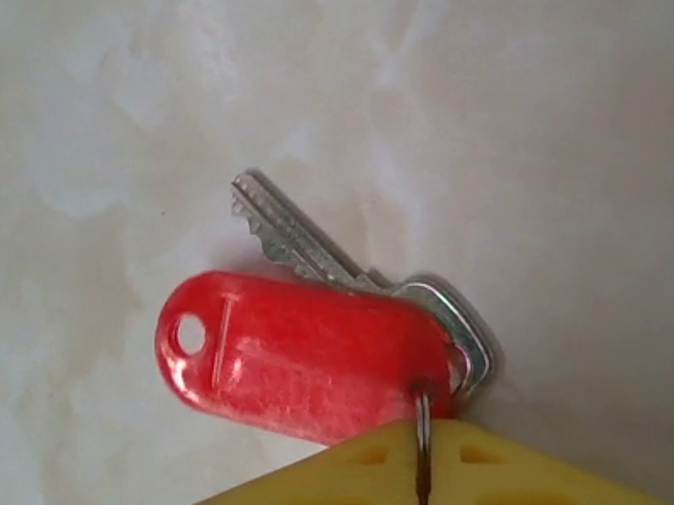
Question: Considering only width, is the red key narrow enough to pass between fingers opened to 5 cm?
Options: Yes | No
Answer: Yes

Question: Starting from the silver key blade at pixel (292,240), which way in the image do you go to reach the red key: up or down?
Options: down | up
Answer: down

